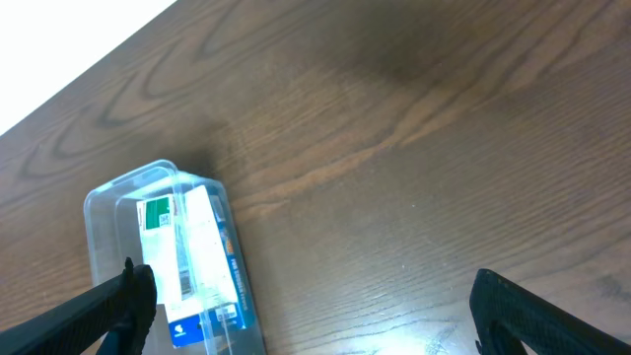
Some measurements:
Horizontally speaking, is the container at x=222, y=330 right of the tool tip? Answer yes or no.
No.
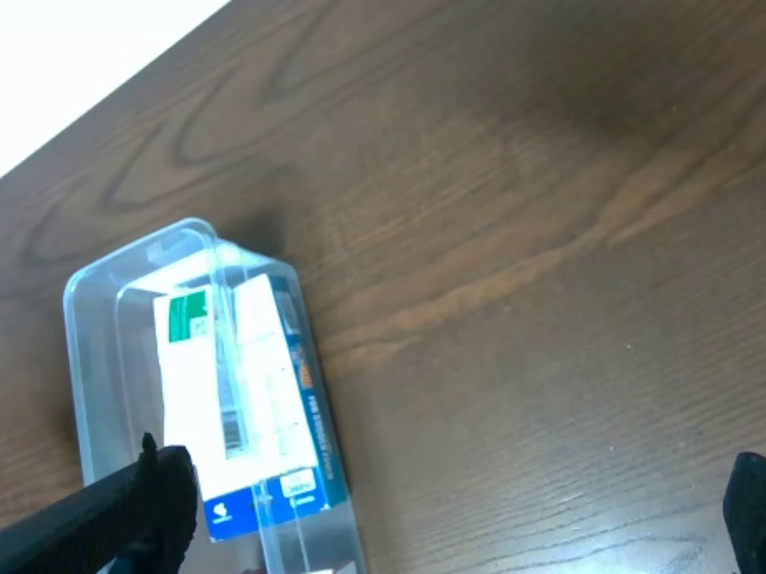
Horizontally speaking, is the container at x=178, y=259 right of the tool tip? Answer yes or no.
No.
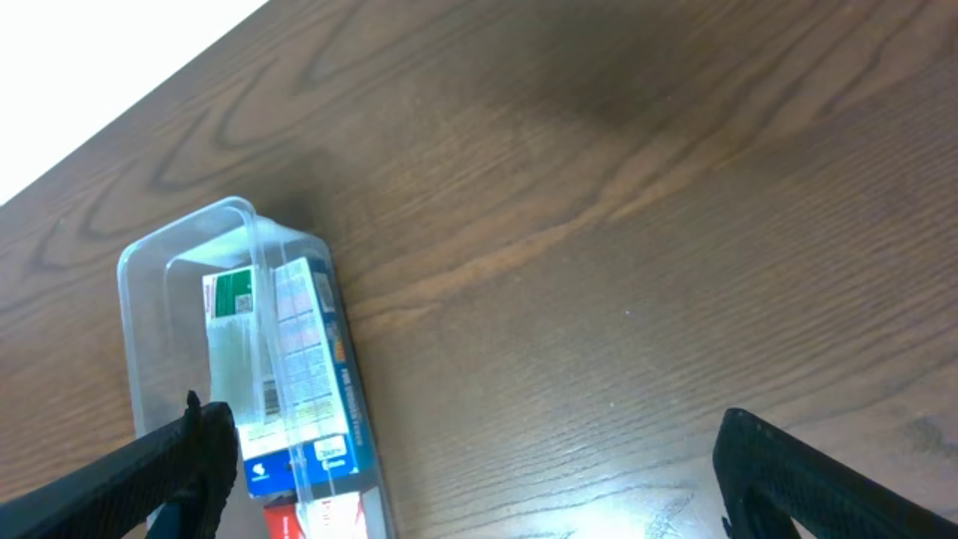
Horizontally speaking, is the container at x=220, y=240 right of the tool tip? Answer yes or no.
No.
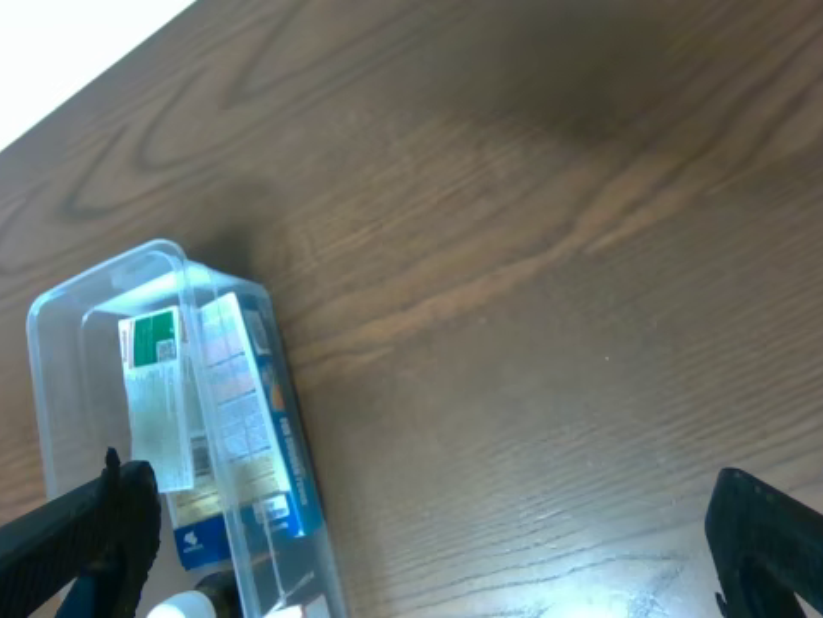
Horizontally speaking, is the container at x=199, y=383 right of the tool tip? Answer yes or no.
No.
